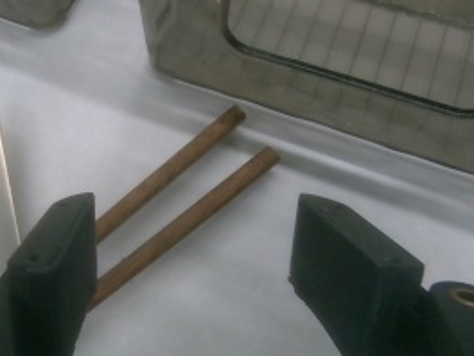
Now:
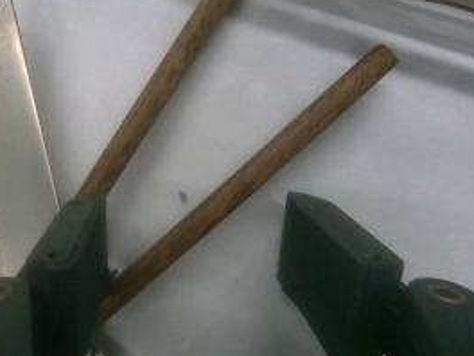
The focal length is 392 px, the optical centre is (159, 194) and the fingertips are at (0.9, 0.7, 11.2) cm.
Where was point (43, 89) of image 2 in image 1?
[18, 177]
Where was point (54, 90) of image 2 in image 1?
[27, 178]
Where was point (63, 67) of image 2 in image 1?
[35, 160]
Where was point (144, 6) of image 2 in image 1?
[100, 115]
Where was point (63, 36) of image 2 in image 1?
[35, 135]
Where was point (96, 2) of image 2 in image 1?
[63, 112]
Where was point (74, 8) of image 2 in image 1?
[45, 115]
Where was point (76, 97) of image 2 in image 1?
[42, 183]
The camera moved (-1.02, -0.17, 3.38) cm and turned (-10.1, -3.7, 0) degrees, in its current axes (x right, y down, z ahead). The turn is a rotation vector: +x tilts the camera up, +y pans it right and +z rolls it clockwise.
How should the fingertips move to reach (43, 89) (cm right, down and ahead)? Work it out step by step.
In image 1: (18, 177)
Lens distortion: small
With the camera's turn undone = (18, 177) rotated by (10.1, 3.7, 0) degrees = (43, 108)
Shift in y = 108 - 89 = 19 px
Pixels from centre = 108 - 194 = -86 px
Depth = (focal length × move down - pixels from centre × move ahead) / shift = (392 × (-0.17) - (-86) × 3.38) / 19 = (-66.64 - (-290.68)) / 19 = 224.04 / 19 = 11.8 cm
Right of the camera = (x - centre x) × depth / focal length = (43 - 159) × 11.8 / 392 = -3.5 cm
Down from the camera = (y - centre y) × depth / focal length = (89 - 194) × 11.8 / 392 = -3.2 cm
Offset = (right, down, depth) - fingertips = (-3.5, -3.2, 11.8) - (0.9, 0.7, 11.2) = (-4.4, -3.9, 0.6) cm
Between the fingers? no
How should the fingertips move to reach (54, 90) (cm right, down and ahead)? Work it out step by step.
In image 1: (27, 178)
Lens distortion: small
With the camera's turn undone = (27, 178) rotated by (10.1, 3.7, 0) degrees = (52, 109)
Shift in y = 109 - 90 = 19 px
Pixels from centre = 109 - 194 = -85 px
Depth = (focal length × move down - pixels from centre × move ahead) / shift = (392 × (-0.17) - (-85) × 3.38) / 19 = (-66.64 - (-287.3)) / 19 = 220.66 / 19 = 11.6 cm
Right of the camera = (x - centre x) × depth / focal length = (54 - 159) × 11.6 / 392 = -3.1 cm
Down from the camera = (y - centre y) × depth / focal length = (90 - 194) × 11.6 / 392 = -3.1 cm
Offset = (right, down, depth) - fingertips = (-3.1, -3.1, 11.6) - (0.9, 0.7, 11.2) = (-4.0, -3.8, 0.4) cm
Between the fingers? no
